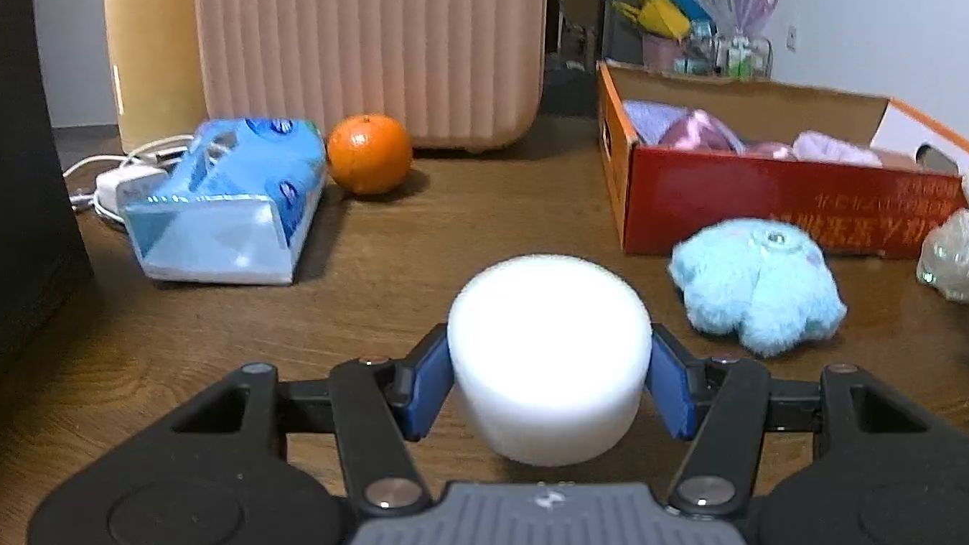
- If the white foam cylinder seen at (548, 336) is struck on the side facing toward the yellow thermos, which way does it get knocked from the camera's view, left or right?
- right
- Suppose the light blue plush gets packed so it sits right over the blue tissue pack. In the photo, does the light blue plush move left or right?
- left
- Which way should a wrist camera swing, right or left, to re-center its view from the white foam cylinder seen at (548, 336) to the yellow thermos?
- left
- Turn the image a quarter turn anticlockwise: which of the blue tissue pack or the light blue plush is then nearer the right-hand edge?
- the light blue plush
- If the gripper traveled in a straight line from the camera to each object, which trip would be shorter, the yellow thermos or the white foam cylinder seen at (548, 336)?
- the white foam cylinder
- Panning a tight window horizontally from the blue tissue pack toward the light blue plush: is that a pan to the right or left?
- right
